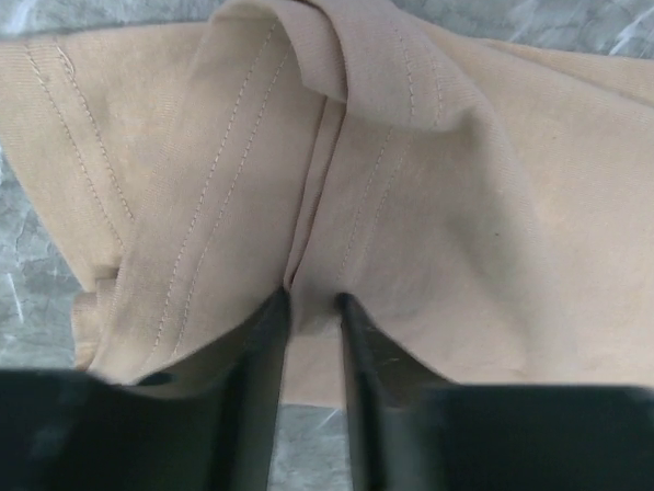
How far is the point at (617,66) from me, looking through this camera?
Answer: 137 mm
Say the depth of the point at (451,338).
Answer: 173 mm
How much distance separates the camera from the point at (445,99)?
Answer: 108 mm
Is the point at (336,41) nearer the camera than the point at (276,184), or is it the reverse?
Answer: the point at (336,41)
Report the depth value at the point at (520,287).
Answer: 158 mm
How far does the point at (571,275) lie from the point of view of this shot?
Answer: 171 mm
